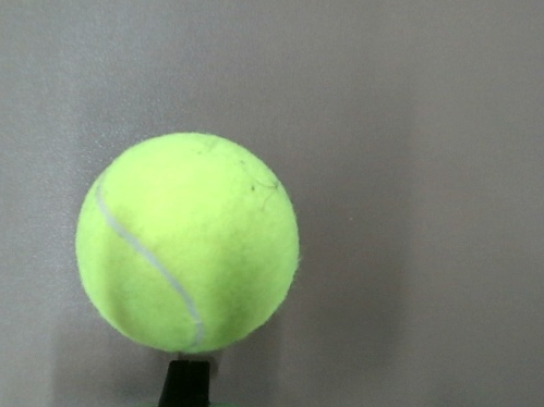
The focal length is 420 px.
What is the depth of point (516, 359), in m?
0.165
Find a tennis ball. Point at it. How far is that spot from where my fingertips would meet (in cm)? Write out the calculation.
Where the fingertips would meet: pixel (188, 385), depth ≈ 16.4 cm
Tennis ball: pixel (188, 232), depth ≈ 10.5 cm
Forward = object depth − fingertip depth = 10.5 − 16.4 = -5.9 cm
Right of the fingertips ≈ 0.4 cm
Down from the fingertips ≈ -6.1 cm
Distance = √(forward² + right² + down²) = √((-5.9)² + 0.4² + (-6.1)²) = 8.5 cm
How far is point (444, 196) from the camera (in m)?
0.161
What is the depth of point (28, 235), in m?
0.150
